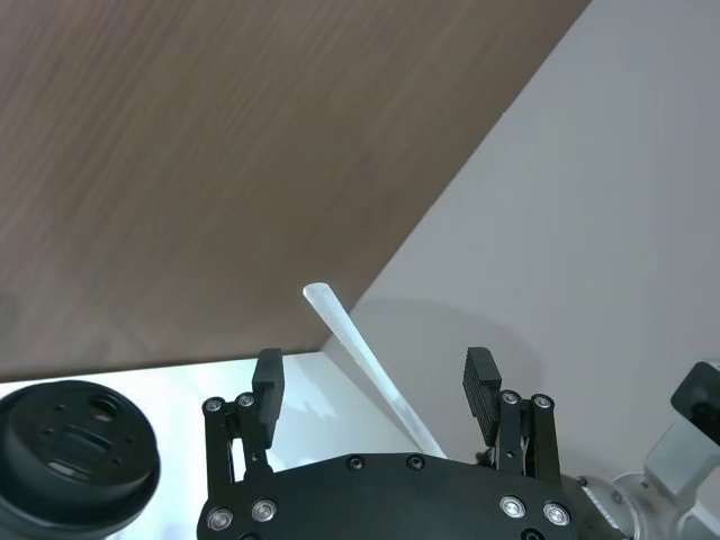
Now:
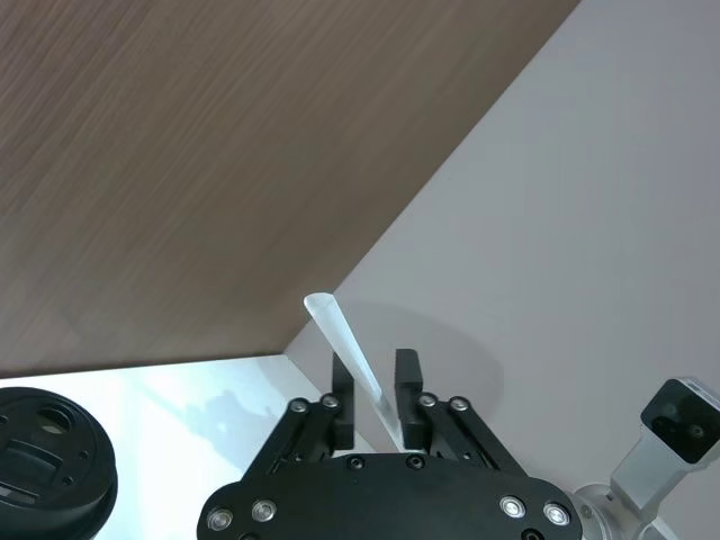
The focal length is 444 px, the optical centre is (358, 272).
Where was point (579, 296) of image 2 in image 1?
[617, 283]
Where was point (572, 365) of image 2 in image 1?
[612, 353]
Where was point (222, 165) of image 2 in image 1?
[248, 172]
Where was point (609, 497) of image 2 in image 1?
[644, 485]
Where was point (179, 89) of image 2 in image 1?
[202, 104]
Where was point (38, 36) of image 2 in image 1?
[76, 69]
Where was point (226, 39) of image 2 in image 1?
[243, 54]
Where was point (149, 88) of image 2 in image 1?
[174, 105]
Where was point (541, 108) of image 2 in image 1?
[569, 92]
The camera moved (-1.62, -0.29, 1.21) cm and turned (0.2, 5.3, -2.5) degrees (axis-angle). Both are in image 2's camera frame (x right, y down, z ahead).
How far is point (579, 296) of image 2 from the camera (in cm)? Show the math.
Same point in image 1: (617, 283)
Lens distortion: small
Corrected for the turn = (617, 283) rotated by (-0.2, -5.3, 2.5) degrees = (564, 294)
Shift in x = 564 − 579 = -15 px
Pixels from centre = 564 − 358 = 206 px
Depth = (focal length × move right − pixels from centre × move ahead) / shift = (444 × (-1.62) − 206 × 1.21) / (-15) = (-719.28 − 249.26) / (-15) = -968.54 / (-15) = 64.6 cm
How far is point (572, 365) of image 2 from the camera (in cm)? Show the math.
Same point in image 1: (612, 353)
Lens distortion: small
Corrected for the turn = (612, 353) rotated by (-0.2, -5.3, 2.5) degrees = (557, 360)
Shift in x = 557 − 572 = -15 px
Pixels from centre = 557 − 358 = 199 px
Depth = (focal length × move right − pixels from centre × move ahead) / shift = (444 × (-1.62) − 199 × 1.21) / (-15) = (-719.28 − 240.79) / (-15) = -960.07 / (-15) = 64.0 cm
